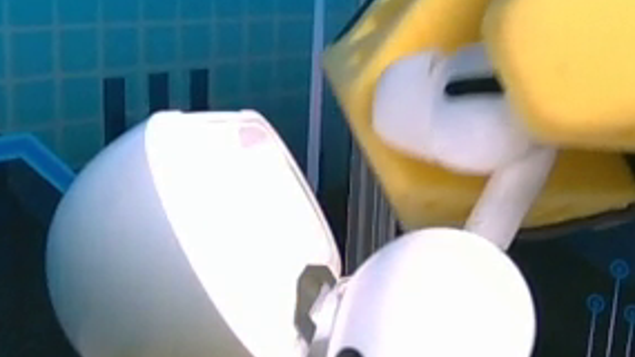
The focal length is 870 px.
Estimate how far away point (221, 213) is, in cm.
6.0
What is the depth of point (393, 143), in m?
0.10
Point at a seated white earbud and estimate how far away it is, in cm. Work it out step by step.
Location: (433, 329)
Endpoints: (330, 334), (533, 334)
Size in pixels = 533 − 330 = 203 px
Actual size ≈ 1.5 cm
Depth = focal length × actual size / size in pixels = 870 × 1.5 / 203 = 6.4 cm
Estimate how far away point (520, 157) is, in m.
0.10
